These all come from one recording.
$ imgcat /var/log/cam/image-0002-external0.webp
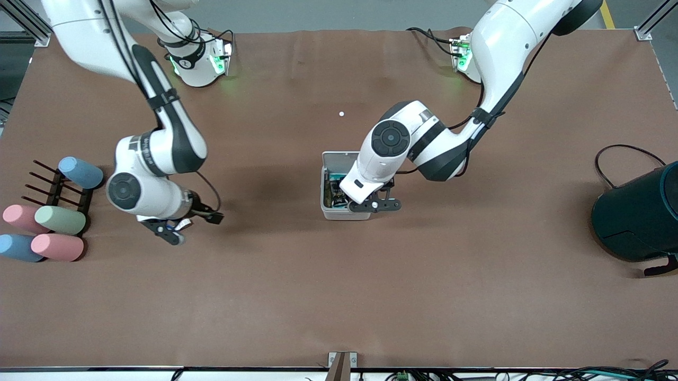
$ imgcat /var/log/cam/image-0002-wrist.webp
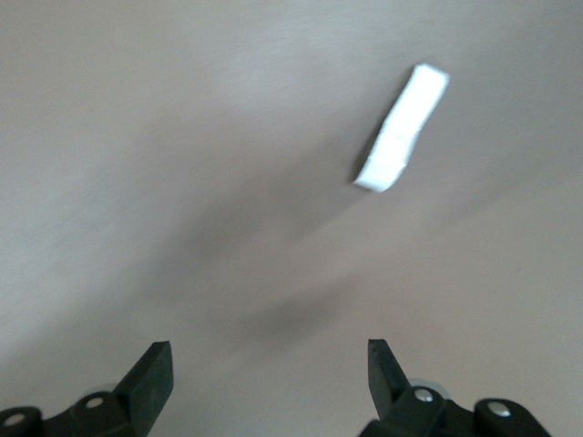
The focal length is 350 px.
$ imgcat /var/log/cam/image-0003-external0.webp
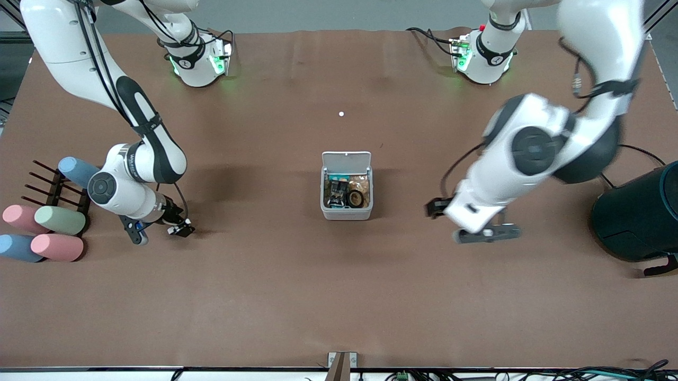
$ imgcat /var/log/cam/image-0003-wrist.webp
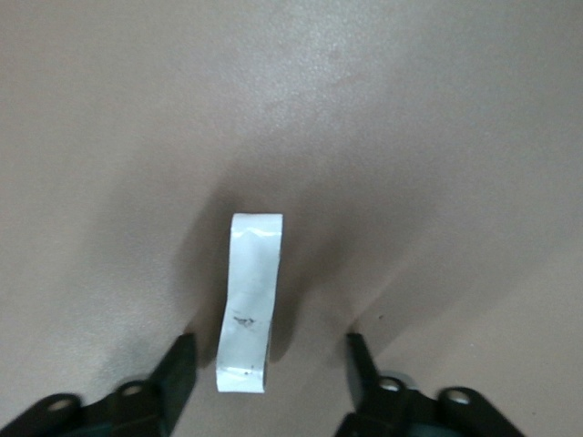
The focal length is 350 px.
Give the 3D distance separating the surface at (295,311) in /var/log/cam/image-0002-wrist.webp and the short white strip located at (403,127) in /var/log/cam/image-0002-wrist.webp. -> 13.6 centimeters
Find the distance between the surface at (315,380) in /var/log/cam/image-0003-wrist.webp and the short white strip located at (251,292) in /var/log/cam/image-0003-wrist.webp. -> 5.5 centimeters
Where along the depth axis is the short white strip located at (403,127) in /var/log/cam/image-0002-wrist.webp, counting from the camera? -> 19.7 centimeters
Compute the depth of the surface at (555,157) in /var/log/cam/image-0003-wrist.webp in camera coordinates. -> 13.2 centimeters
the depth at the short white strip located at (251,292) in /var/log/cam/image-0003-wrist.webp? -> 13.1 centimeters
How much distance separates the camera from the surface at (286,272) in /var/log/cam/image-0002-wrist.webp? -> 23.0 centimeters
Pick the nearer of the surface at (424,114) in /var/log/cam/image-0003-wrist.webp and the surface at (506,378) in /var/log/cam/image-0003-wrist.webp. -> the surface at (424,114) in /var/log/cam/image-0003-wrist.webp
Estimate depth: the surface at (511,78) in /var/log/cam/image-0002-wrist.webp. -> 20.0 centimeters
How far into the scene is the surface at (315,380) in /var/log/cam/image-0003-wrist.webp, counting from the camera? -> 15.3 centimeters
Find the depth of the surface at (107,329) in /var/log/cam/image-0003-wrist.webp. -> 14.9 centimeters
